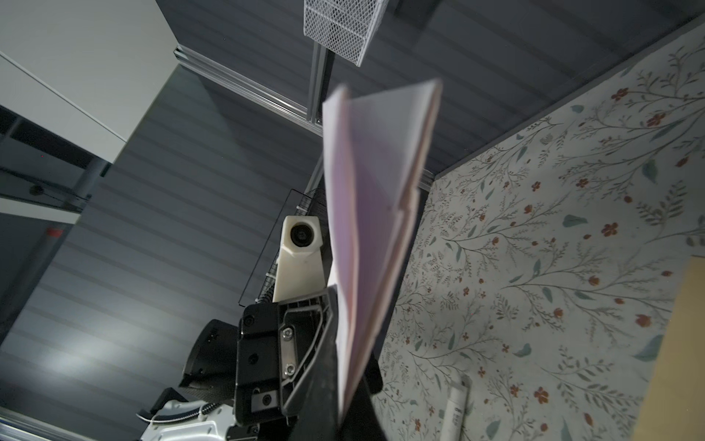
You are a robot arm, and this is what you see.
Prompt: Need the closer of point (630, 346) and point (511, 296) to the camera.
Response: point (630, 346)

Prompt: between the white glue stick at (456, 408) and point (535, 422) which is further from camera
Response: white glue stick at (456, 408)

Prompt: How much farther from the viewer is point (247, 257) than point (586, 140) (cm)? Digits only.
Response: 38.7

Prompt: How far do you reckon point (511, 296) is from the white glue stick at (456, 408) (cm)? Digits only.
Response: 18.1

